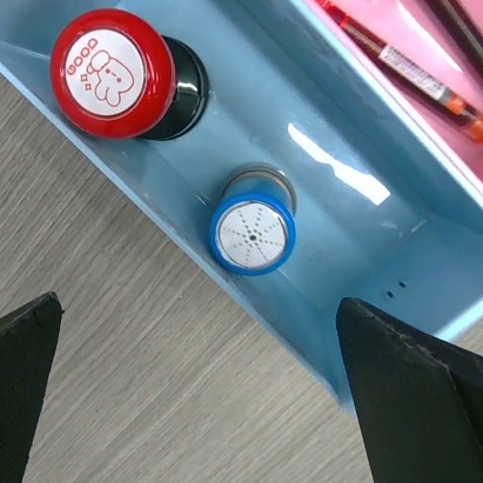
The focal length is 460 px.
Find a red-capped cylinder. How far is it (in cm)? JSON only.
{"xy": [127, 81], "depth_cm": 12.6}
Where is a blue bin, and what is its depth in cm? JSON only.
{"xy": [398, 234], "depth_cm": 20.3}
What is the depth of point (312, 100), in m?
0.193
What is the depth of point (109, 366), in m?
0.232
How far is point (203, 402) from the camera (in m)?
0.232
